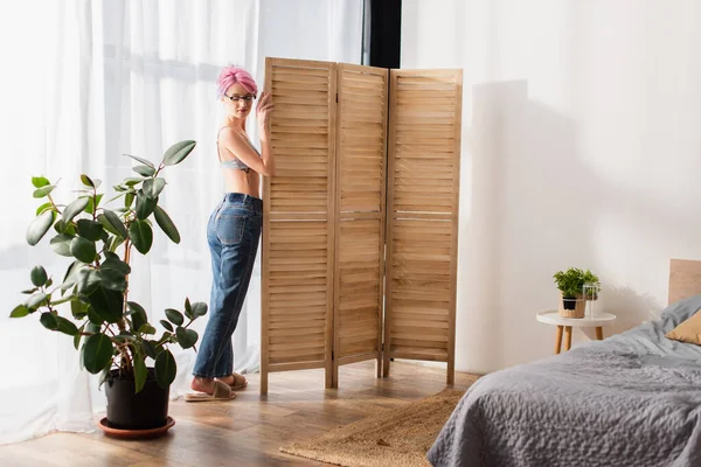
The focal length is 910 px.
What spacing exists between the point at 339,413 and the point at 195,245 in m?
1.16

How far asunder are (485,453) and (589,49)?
2614 millimetres

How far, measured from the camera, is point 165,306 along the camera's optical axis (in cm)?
446

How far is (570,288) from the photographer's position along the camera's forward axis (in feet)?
15.2

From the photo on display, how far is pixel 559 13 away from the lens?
4887 millimetres

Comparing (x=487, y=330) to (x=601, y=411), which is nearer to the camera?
(x=601, y=411)

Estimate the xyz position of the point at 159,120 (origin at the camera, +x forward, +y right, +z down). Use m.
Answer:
(4.40, -0.92, -0.54)

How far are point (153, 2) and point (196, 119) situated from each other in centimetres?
62

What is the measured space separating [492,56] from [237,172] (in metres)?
1.64

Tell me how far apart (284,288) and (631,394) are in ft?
6.82

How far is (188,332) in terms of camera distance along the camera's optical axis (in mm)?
3811

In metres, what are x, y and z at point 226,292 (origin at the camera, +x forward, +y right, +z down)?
(4.43, -0.60, 0.29)

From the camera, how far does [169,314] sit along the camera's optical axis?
3.81 m

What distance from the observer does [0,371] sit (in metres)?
3.72

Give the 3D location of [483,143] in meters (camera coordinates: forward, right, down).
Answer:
(5.14, 0.75, -0.51)

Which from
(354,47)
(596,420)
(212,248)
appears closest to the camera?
(596,420)

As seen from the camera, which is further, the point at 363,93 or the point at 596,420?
the point at 363,93

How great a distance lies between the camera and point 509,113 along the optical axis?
5055 millimetres

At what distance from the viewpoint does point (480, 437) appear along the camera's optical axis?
9.86 ft

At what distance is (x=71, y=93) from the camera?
12.7 feet

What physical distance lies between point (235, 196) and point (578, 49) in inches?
78.0

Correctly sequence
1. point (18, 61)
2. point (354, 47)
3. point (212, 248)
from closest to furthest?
point (18, 61) < point (212, 248) < point (354, 47)

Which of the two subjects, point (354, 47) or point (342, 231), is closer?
point (342, 231)
